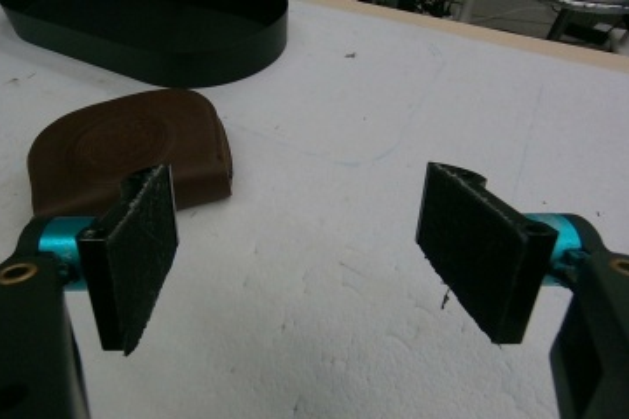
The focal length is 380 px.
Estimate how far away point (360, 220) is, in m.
0.202
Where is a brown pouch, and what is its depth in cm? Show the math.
Location: (158, 126)
Endpoints: (28, 161), (228, 144)
Span in the image = √((228 − 28)² + (161 − 144)²) = 201 px
Actual span ≈ 10.7 cm
Depth = focal length × actual span ÷ span in the image = 380 × 10.7 ÷ 201 = 20.2 cm
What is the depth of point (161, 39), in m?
0.344
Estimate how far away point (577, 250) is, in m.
0.078
